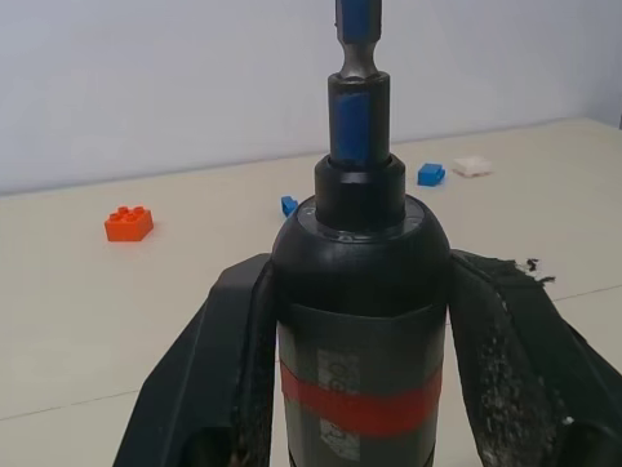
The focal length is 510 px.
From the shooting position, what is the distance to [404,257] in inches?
3.34

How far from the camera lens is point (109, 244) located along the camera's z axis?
1.512 ft

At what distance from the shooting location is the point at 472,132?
0.713 meters

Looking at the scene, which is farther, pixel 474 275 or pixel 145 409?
pixel 474 275

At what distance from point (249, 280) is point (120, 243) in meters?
0.411

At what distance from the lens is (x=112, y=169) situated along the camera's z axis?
0.619 meters

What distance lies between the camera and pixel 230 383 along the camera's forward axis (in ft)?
0.207

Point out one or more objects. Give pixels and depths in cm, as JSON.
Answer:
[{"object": "electric screwdriver", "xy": [358, 312], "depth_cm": 8.5}]

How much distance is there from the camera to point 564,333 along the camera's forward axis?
0.217ft

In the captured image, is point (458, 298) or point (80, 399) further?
point (80, 399)

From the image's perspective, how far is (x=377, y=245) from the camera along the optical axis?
85mm

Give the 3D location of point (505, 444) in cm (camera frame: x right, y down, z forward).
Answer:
(2.7, 2.9, 7.0)

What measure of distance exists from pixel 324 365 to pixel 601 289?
1.043 feet

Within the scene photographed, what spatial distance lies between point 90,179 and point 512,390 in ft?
2.067

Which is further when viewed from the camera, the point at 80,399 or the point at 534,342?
the point at 80,399

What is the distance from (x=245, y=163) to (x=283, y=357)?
0.565 metres

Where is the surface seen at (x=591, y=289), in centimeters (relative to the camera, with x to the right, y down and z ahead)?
(19.1, 3.9, 34.2)

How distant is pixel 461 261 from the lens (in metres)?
0.091
